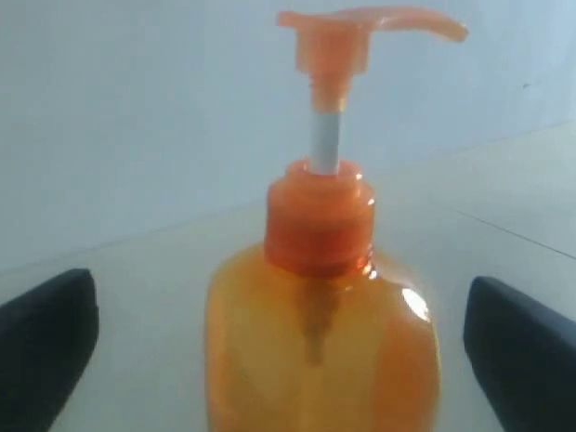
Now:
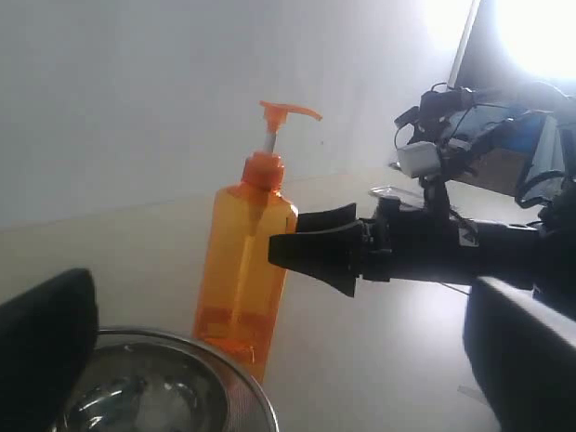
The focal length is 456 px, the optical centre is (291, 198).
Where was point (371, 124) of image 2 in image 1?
out of view
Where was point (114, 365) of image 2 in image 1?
out of view
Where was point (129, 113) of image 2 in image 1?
[218, 90]
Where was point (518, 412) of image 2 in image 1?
on the gripper
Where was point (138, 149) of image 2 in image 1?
[238, 135]
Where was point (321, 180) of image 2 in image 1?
[519, 145]
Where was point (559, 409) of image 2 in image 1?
on the gripper
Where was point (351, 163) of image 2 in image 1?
[569, 115]
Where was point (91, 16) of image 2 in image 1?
out of view
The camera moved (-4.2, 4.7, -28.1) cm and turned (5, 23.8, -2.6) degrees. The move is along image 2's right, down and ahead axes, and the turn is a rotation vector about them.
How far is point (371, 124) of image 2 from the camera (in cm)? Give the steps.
Same point in image 1: out of view, so can't triangulate
Depth by eye ≈ 159.1 cm
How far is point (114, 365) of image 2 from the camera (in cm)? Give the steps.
Same point in image 1: out of view, so can't triangulate
Depth by eye ≈ 35.1 cm
